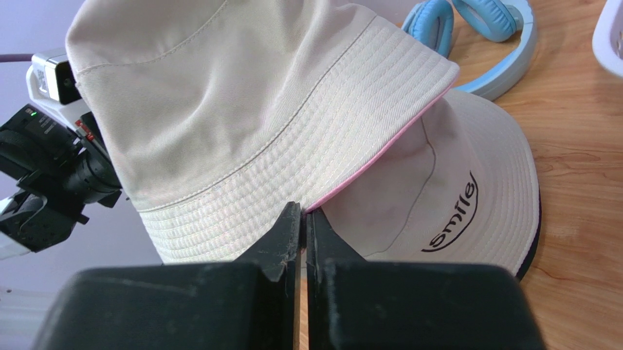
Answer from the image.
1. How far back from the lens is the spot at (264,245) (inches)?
That's 3.6in.
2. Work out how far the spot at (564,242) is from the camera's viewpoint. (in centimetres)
It's roughly 29.5cm from the lens.
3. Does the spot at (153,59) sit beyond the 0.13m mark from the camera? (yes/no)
yes
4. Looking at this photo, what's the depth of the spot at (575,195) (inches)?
Depth: 12.1in.
